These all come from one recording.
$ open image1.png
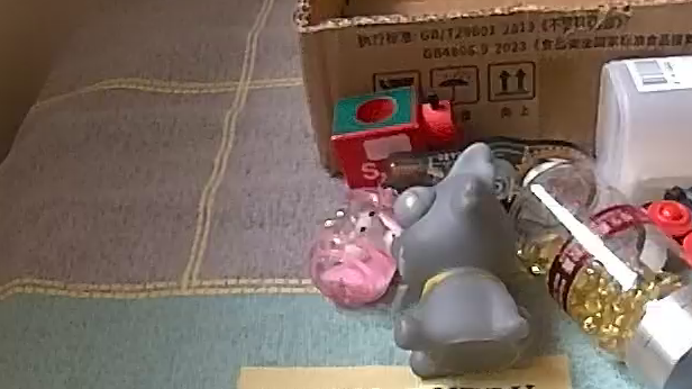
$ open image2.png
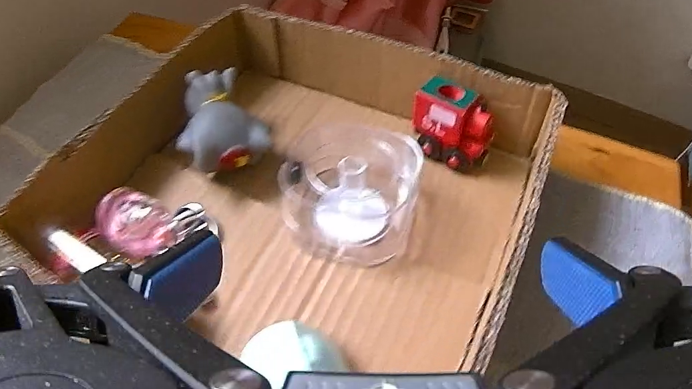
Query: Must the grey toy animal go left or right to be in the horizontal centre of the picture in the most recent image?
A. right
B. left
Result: A
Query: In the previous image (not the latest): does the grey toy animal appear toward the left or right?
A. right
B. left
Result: A
